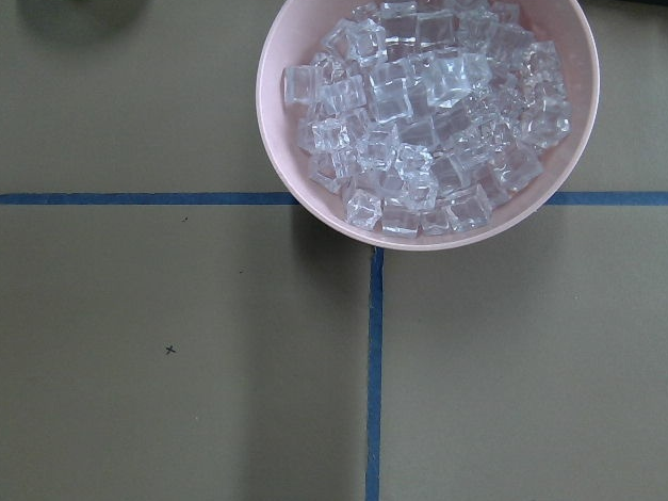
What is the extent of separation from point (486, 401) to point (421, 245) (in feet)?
0.492

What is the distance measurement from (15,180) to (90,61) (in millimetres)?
126

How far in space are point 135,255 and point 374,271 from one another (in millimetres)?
202

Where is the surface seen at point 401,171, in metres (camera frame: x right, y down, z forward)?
(0.045, -0.053, 0.328)

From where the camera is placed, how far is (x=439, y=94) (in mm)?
322

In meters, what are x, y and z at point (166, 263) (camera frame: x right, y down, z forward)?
(-0.140, 0.011, 0.412)

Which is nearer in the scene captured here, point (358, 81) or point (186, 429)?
point (358, 81)

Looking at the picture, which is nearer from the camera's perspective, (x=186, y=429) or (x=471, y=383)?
(x=471, y=383)

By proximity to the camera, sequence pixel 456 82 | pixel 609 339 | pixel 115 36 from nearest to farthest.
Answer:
pixel 456 82 < pixel 609 339 < pixel 115 36

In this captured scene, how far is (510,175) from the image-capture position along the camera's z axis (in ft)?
1.058

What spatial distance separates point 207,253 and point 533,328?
263 millimetres

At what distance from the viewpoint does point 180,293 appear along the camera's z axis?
40.8cm

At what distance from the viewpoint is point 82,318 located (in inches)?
16.46

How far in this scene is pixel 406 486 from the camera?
0.370 metres

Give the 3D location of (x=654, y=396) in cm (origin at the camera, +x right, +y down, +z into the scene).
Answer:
(23.0, 10.4, 35.2)

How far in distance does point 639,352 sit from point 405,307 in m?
0.171

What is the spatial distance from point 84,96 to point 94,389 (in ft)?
0.835

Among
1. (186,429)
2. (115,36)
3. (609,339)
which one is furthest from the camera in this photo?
(115,36)

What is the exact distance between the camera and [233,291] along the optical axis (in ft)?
1.318

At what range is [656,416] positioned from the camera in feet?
1.152

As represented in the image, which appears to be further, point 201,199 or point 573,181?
point 201,199

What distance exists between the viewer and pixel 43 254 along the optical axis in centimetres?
42.8

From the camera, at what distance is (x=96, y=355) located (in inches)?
16.27
